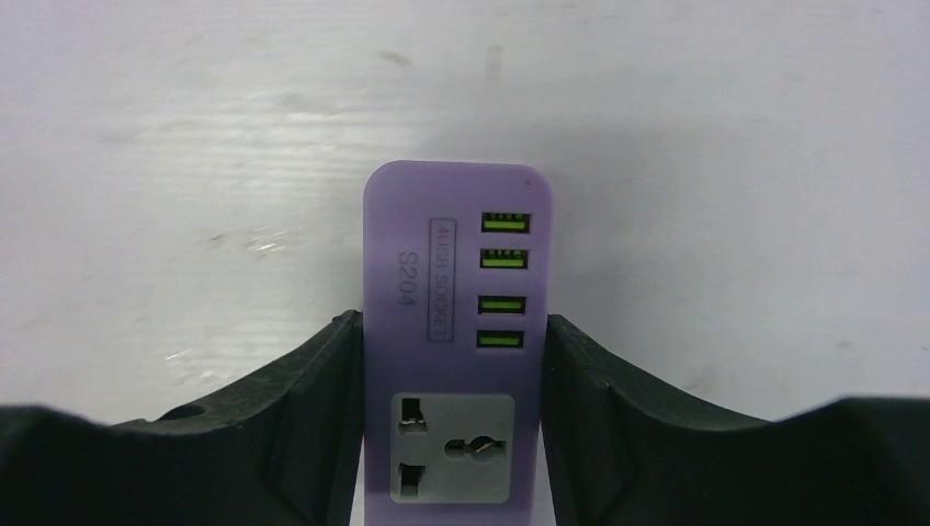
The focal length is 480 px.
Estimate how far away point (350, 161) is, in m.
0.147
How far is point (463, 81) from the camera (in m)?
0.146
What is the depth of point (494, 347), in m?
0.123
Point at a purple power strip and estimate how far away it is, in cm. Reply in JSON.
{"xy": [450, 378], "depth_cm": 12.4}
